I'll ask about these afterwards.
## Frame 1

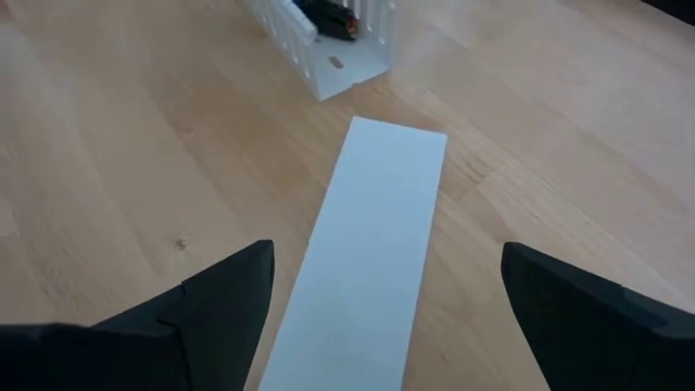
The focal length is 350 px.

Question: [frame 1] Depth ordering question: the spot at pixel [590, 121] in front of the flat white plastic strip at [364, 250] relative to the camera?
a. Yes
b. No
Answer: b.

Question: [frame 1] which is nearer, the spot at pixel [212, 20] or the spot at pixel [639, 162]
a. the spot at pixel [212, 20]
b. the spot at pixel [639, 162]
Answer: b.

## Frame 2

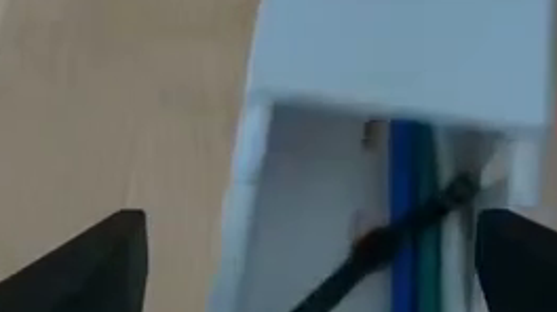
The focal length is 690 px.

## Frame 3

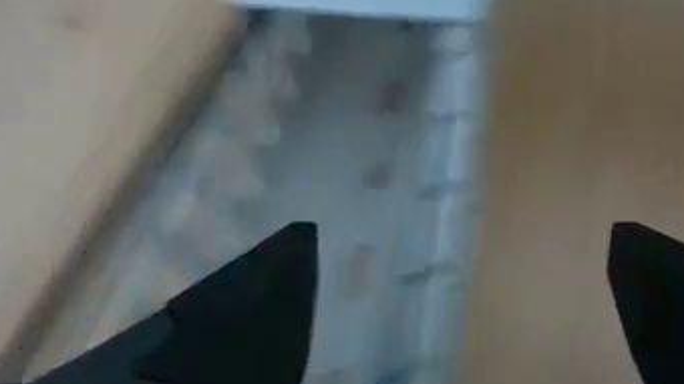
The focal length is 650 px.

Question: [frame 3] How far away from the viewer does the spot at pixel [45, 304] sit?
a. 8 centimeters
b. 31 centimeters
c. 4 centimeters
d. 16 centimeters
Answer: d.

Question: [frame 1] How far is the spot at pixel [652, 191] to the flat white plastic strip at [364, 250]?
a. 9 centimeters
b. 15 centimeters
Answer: b.

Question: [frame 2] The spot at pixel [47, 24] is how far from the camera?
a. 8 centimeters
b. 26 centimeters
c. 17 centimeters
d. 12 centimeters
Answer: c.

